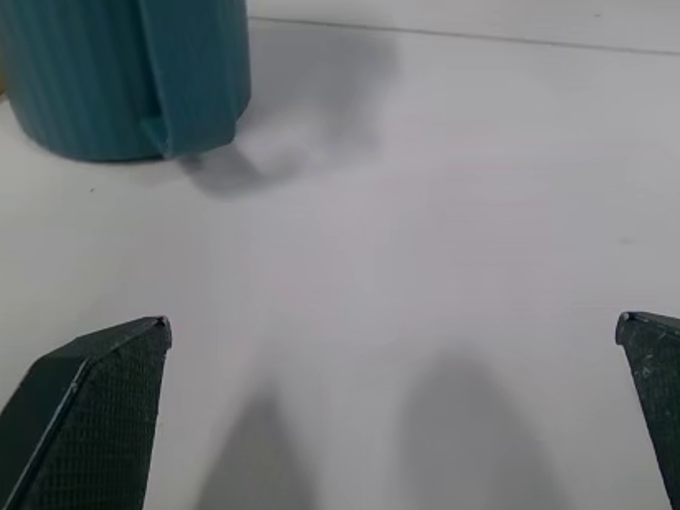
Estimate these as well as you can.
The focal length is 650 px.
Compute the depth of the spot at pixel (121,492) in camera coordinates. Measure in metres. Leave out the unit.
0.077
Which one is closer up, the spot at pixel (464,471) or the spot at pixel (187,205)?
spot at pixel (464,471)
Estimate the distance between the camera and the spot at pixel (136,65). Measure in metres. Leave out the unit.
0.180
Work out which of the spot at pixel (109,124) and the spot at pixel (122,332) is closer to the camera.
spot at pixel (122,332)
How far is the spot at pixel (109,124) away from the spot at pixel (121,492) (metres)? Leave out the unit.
0.135
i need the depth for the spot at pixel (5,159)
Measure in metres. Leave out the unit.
0.205
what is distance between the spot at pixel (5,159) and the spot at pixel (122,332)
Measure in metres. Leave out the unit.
0.142
